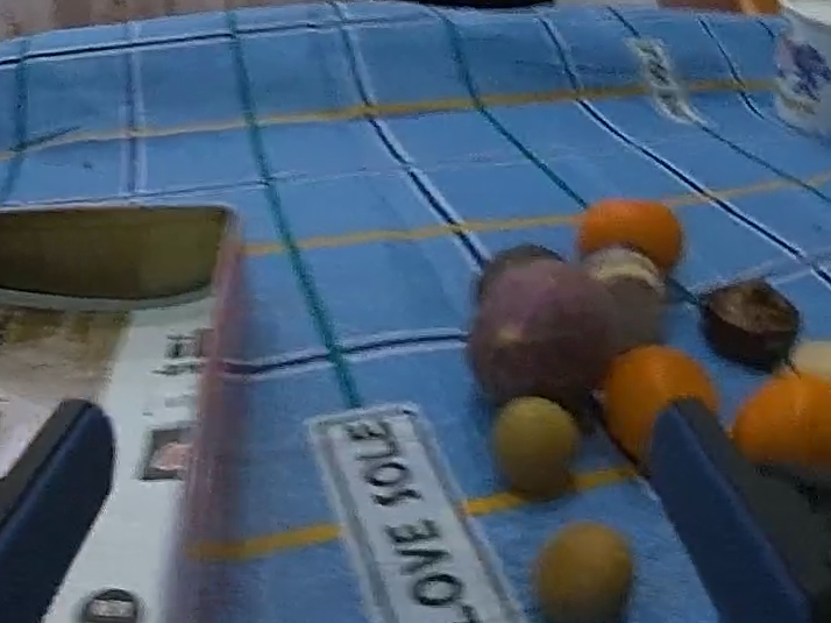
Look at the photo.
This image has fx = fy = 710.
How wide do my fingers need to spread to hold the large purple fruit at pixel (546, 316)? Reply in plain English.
1.7 inches
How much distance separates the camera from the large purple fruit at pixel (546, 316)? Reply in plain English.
Around 8.1 inches.
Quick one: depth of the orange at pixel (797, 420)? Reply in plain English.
Its depth is about 5.5 inches.
